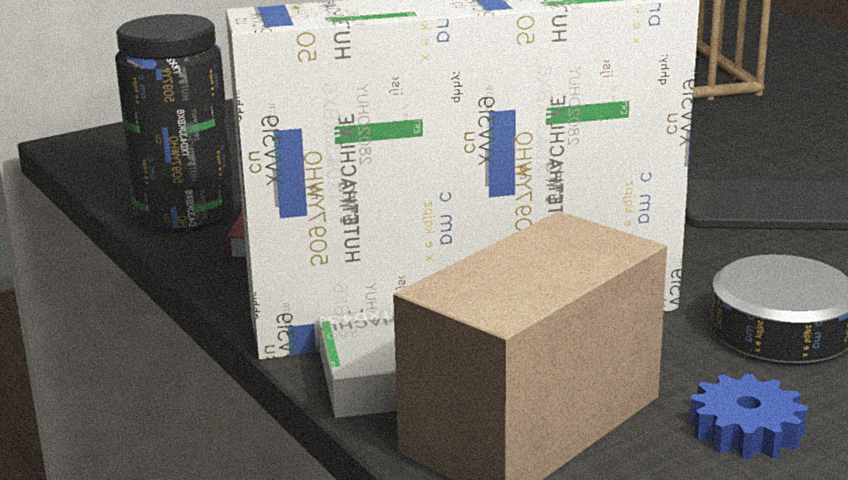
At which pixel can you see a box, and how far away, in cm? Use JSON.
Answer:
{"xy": [446, 139], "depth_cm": 75.2}

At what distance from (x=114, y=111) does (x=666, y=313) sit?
23.89 inches

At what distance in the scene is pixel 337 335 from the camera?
75.7 cm

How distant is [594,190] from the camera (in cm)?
78.5

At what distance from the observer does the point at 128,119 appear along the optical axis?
929 mm

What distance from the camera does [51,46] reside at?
1.16m

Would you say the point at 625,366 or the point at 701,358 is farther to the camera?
the point at 701,358

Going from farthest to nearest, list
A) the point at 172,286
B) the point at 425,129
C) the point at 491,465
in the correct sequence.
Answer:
the point at 172,286 → the point at 425,129 → the point at 491,465

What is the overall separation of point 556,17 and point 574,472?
0.823 ft

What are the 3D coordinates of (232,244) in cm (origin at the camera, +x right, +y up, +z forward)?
(-13.3, -0.3, 91.3)

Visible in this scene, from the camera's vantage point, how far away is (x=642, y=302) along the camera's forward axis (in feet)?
2.28

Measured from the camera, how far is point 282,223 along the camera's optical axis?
753 millimetres

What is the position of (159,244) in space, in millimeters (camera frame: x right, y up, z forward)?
(-189, -3, 940)

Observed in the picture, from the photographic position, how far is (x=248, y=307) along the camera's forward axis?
84.8 centimetres

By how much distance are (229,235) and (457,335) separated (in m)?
0.32

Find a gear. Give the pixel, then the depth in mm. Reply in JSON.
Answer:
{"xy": [748, 416], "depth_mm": 688}

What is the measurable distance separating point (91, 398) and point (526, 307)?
0.78 meters

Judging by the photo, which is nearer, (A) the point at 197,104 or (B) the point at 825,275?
(B) the point at 825,275

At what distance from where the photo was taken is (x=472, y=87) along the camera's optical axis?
742mm
